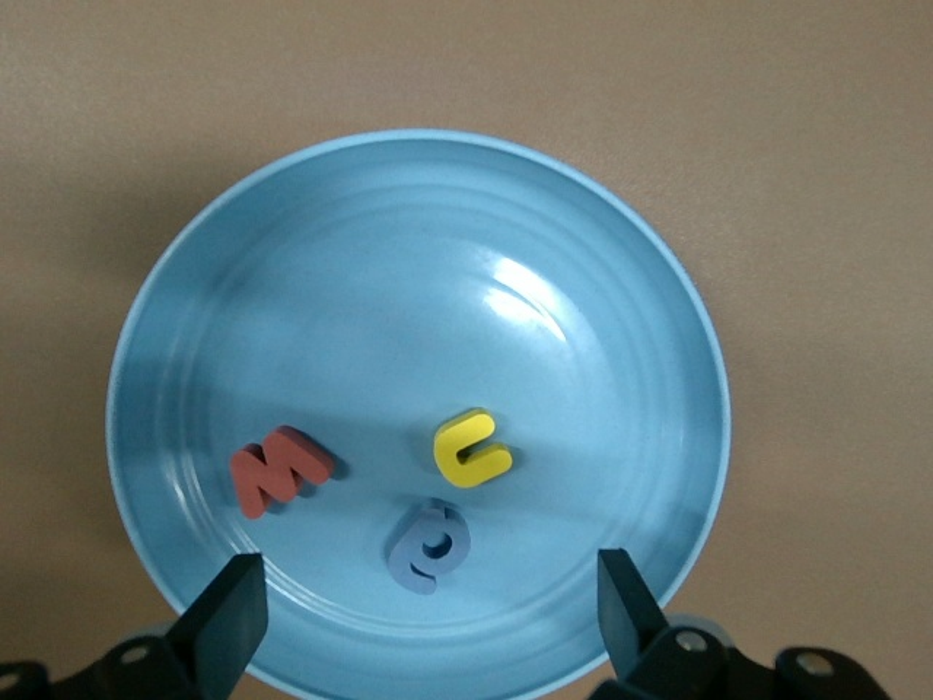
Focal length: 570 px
**Question:** Does the red letter at <280, 470> stay within the width that fits between gripper fingers opened to 50 mm?
**Answer:** yes

**Question:** As the frame is displayed, does the blue plate at <613, 306> sit down or up from the red letter at <280, 470>?
**Answer:** up

**Question:** The grey-blue letter at <426, 544> is fixed in place; which horizontal direction should the blue plate at <613, 306> be shifted to reach it?
**Answer:** left

**Question:** Pick the blue plate at <613, 306> as your reference: is the red letter at <280, 470> to the left or to the right in the frame?
**Answer:** left

**Question:** which direction does the red letter at <280, 470> need to be dragged to reach the yellow letter at <449, 454>, right or left?
**Answer:** right

**Question:** Is the grey-blue letter at <426, 544> down or up from the blue plate at <613, 306>, going by the image?
**Answer:** down

